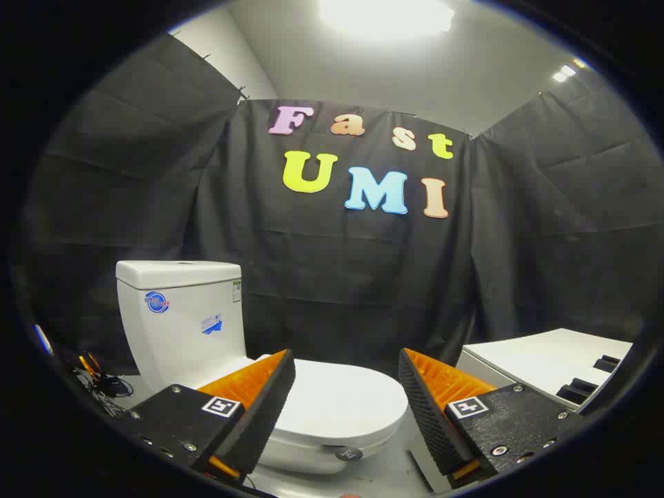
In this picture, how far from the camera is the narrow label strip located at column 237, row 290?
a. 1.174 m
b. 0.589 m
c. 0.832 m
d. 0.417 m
b
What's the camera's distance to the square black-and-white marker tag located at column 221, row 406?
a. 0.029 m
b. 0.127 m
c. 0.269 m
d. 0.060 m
d
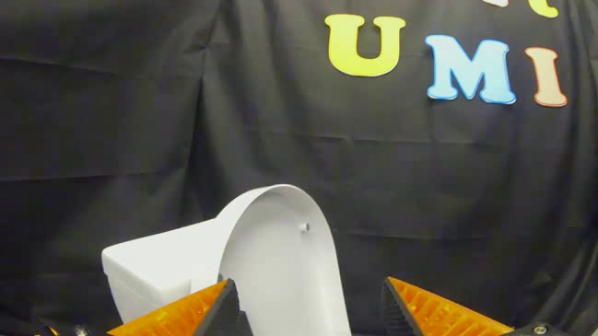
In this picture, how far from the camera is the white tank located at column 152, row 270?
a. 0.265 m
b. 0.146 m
a
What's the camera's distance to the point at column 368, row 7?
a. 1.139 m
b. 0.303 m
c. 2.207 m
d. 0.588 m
a
